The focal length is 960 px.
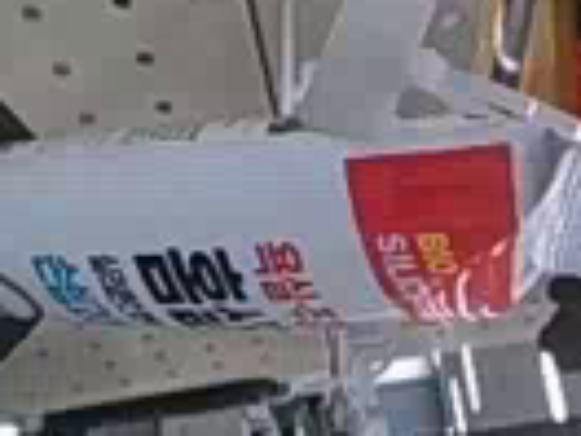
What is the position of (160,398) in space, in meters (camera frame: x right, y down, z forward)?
(-0.052, 0.075, 0.407)

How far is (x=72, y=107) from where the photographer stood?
37.3 centimetres

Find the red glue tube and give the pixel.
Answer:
[231,226]

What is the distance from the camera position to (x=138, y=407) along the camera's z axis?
16.04 inches

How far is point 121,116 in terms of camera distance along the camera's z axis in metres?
0.378

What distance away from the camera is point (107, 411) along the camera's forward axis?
0.410 m

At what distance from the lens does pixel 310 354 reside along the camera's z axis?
60.1cm

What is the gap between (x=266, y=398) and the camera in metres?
0.410

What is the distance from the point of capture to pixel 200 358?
592 millimetres

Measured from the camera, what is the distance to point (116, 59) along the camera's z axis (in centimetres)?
35.1

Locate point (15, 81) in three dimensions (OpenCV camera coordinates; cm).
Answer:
(-9.5, -4.8, 35.7)
